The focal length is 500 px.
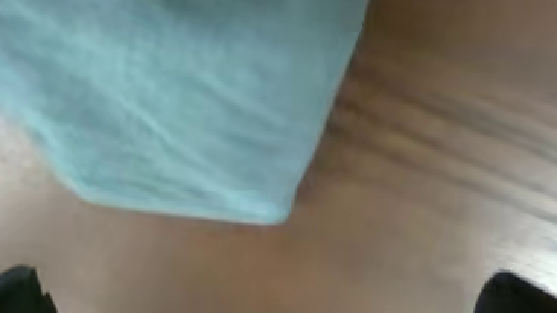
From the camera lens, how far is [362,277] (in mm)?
205

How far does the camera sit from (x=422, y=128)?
0.558 feet

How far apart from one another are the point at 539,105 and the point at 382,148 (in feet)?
0.17

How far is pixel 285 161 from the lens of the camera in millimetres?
164

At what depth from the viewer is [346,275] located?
8.13 inches

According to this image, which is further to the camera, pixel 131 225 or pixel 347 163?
pixel 131 225

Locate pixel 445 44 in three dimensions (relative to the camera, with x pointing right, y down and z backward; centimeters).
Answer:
(5.2, -3.5, -15.6)

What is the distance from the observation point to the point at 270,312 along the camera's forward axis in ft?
0.75

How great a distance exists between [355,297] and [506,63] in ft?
0.37

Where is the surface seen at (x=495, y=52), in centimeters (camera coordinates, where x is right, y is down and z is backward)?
(6.6, -3.2, -15.4)

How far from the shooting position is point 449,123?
167 mm

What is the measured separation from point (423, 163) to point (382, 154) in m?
0.01

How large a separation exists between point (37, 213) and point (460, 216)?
191mm

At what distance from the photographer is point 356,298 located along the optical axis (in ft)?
0.69

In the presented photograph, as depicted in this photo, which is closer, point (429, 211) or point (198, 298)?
point (429, 211)

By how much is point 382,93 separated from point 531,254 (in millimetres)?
82

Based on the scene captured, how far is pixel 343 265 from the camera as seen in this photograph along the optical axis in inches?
8.05

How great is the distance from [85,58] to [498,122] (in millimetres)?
134

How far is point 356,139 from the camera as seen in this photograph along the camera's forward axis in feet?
0.58

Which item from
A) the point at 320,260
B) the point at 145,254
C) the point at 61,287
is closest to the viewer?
the point at 320,260

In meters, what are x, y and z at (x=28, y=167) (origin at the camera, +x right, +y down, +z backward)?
(-0.115, 0.005, -0.221)

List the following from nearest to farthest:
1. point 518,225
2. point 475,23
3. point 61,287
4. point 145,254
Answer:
point 475,23
point 518,225
point 145,254
point 61,287

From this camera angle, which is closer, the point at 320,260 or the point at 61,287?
the point at 320,260
